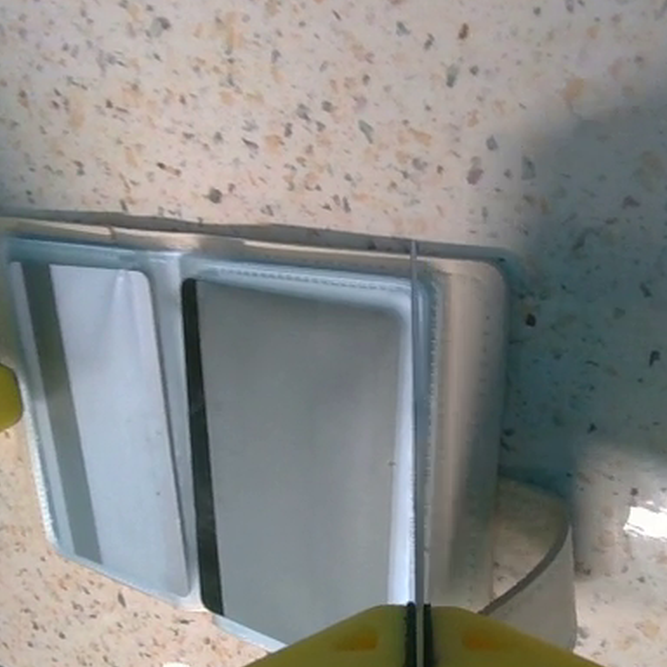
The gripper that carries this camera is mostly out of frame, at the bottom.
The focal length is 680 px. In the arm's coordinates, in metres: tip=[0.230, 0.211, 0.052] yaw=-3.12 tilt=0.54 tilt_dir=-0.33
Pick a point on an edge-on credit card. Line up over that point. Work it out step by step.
Edge-on credit card: pixel (414, 419)
Going straight down, the gripper lands at: (533, 517)
Error right in the picture ≈ -0.021 m
Error up in the picture ≈ 0.019 m
Picture right, in the arm's axes = (cos(yaw), sin(yaw)) = (cos(-3.12), sin(-3.12)) = (-1.000, -0.022)
Picture up, in the arm's axes = (-sin(yaw), cos(yaw)) = (0.022, -1.000)
Move = error right × picture right + error up × picture up = -0.021 × (-1.000, -0.022) + 0.019 × (0.022, -1.000) = (0.021, -0.019) m
Goal = tip + move = (0.230, 0.211) + (0.021, -0.019) = (0.251, 0.192) m
Distance to move = √(0.021² + (-0.019)²) = 0.028 m
Lined up to begin with (within 0.02 m)? 0.028 ≥ 0.02, so no
